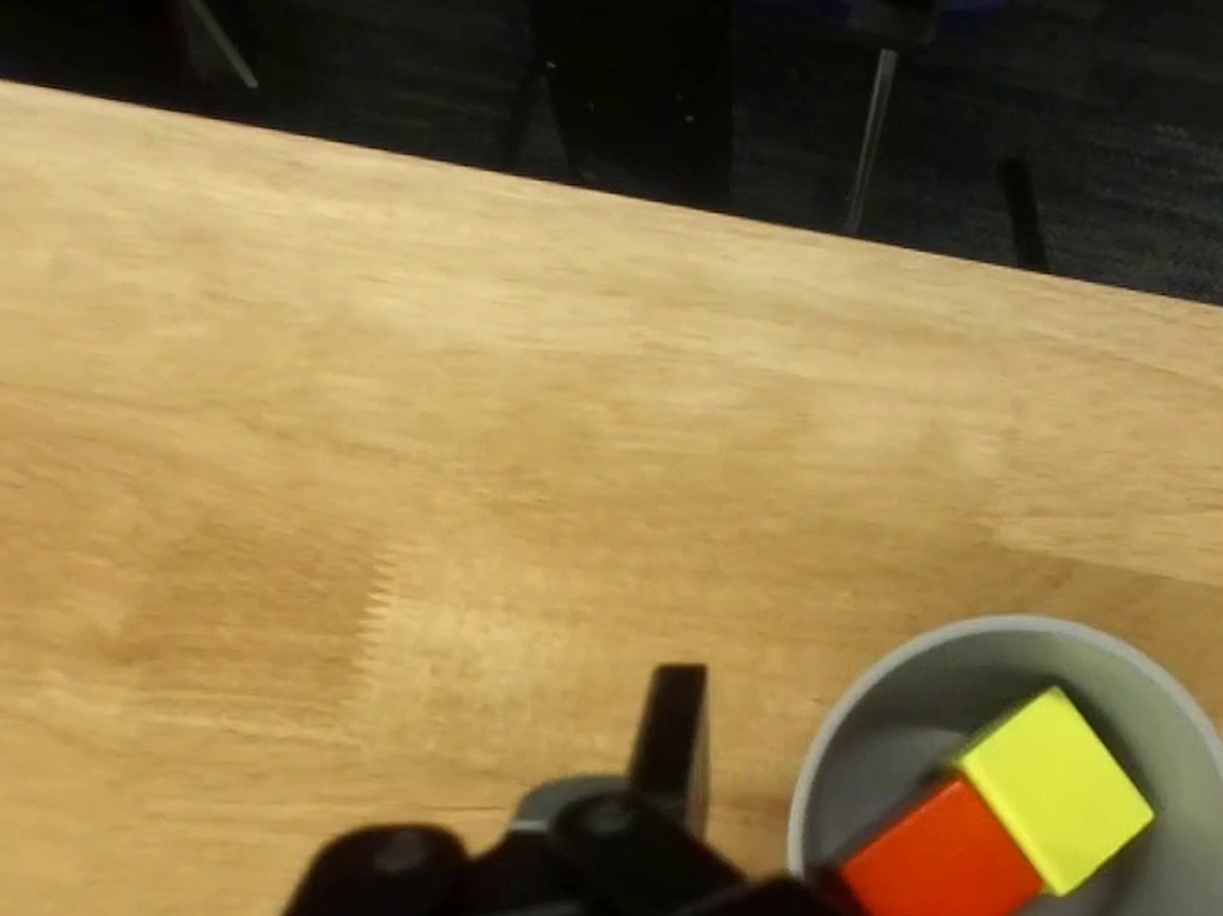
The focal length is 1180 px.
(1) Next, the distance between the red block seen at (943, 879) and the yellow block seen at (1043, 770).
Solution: 0.030 metres
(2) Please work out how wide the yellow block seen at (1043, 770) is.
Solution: 0.026 metres
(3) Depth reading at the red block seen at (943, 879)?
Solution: 0.238 metres
